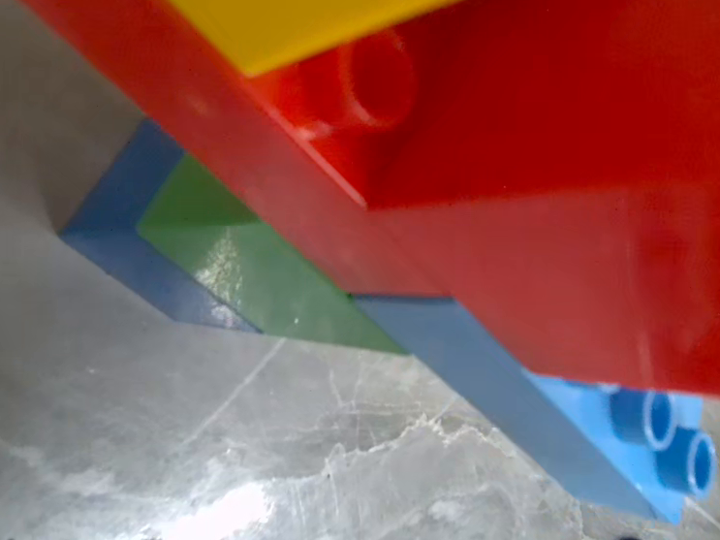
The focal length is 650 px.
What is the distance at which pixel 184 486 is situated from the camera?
0.156 m

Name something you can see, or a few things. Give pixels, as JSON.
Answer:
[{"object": "long red brick", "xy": [89, 20]}, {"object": "blue brick", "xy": [602, 442]}, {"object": "green brick", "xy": [247, 263]}]

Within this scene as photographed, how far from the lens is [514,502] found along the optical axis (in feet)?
0.782

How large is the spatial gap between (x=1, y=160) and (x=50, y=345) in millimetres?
36

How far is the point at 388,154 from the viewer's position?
0.064m

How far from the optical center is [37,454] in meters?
0.135

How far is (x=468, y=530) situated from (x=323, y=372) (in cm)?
8.1

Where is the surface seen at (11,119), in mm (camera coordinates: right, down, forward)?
(-69, -28, 130)

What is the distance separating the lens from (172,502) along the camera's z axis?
15.4 centimetres

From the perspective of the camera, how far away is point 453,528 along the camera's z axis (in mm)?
217

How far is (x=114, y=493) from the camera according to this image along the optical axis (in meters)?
0.146

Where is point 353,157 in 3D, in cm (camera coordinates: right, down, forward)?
(-0.1, -1.0, 6.3)

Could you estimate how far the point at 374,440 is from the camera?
0.194 m
